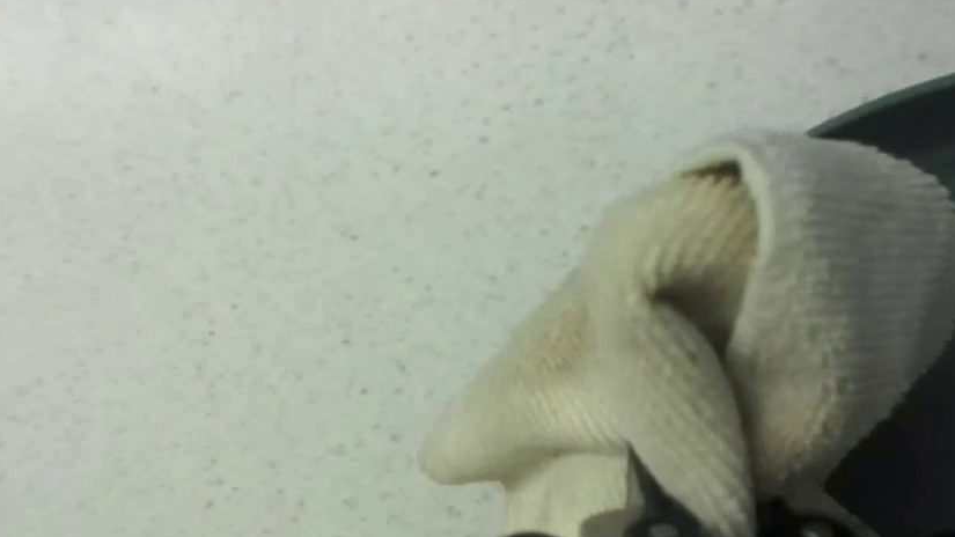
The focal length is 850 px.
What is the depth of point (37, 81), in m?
0.317
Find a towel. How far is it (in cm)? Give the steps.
Pixel: (743, 325)
Edge pixels: (582, 257), (852, 447)
Span in the image = sqrt((852 - 582)^2 + (447 - 257)^2) = 330 px
Actual span ≈ 5.7 cm
Distance from the camera = focal length * actual span / span in the image = 850 * 5.7 / 330 = 14.7 cm
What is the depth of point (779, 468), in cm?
14.2
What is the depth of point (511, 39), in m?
0.252
